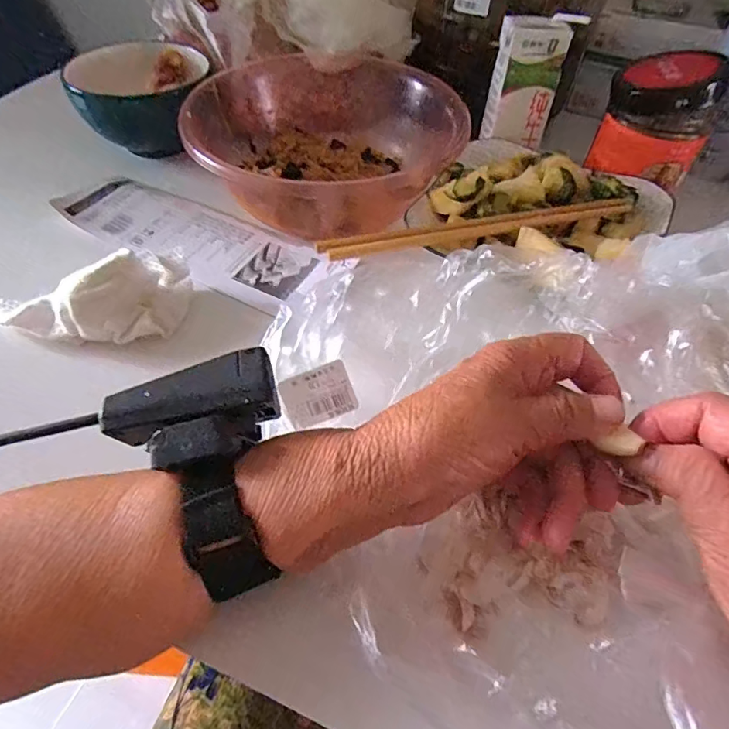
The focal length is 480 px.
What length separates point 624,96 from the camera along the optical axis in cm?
39.2

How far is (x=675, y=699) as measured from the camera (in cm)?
17.7

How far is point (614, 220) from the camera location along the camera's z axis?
0.372m

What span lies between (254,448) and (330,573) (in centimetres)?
7.0

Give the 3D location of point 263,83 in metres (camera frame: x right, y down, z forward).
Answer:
(-0.093, -0.259, 0.445)

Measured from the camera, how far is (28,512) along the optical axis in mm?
190

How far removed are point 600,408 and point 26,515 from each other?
24.0 centimetres

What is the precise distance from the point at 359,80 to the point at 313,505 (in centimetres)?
44.5

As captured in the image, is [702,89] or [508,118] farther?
[508,118]

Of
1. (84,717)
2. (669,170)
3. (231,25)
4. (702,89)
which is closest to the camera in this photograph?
(702,89)

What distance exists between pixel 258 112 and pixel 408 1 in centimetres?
17.5

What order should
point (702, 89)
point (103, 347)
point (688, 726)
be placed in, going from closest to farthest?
point (688, 726) → point (103, 347) → point (702, 89)

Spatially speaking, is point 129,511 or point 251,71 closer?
point 129,511

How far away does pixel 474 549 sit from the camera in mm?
229

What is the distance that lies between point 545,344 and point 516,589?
0.112 metres

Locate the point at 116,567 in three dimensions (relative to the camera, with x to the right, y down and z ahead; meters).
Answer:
(-0.093, 0.076, 0.181)

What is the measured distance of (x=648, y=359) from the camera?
26.5 centimetres

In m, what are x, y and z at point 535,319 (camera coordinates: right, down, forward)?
(0.110, -0.029, 0.310)

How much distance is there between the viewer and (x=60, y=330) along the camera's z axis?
0.307 meters

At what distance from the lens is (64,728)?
0.767 meters

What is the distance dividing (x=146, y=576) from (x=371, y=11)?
0.486 m

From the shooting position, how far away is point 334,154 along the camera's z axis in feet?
1.480

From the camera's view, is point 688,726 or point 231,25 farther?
point 231,25
